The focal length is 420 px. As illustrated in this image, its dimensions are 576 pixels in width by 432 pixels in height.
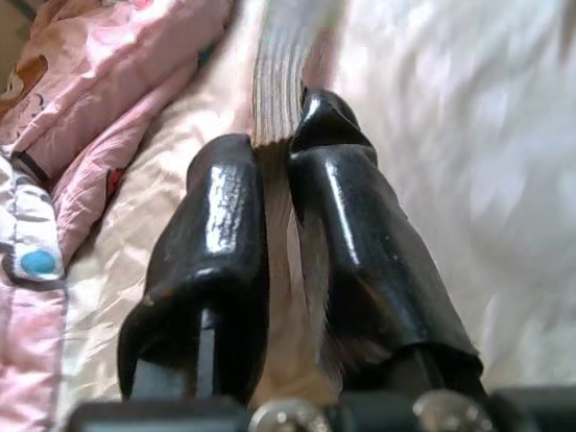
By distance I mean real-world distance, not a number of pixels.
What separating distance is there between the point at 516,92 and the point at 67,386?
1.249 feet

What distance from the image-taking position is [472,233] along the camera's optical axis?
8.67 inches

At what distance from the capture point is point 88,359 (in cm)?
32.5

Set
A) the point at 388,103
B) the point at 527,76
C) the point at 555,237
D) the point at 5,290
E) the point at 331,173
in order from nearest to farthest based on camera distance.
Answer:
the point at 331,173 < the point at 555,237 < the point at 527,76 < the point at 388,103 < the point at 5,290

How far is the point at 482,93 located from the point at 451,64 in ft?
0.135

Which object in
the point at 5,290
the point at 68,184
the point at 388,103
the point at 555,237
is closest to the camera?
the point at 555,237

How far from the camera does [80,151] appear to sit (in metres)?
0.484

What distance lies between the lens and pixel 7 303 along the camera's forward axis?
361mm

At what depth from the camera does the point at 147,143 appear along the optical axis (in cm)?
47.2

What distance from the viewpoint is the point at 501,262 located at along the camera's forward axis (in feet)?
0.674

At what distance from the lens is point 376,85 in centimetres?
32.3

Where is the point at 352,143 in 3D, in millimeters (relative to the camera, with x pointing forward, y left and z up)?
(77, -12, 13)

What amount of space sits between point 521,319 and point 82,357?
1.027 feet

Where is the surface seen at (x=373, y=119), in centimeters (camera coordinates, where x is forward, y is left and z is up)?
(30.3, -6.1, 7.0)

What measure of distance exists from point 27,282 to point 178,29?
1.064 feet

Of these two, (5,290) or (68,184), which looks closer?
(5,290)

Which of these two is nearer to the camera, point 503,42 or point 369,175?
point 369,175

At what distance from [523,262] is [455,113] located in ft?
0.363

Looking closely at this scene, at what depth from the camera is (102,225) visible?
43.8 cm

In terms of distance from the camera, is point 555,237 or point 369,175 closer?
point 369,175

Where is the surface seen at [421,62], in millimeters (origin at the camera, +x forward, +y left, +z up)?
(311, -99, 115)

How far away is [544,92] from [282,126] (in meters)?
0.229

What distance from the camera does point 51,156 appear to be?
0.477 metres
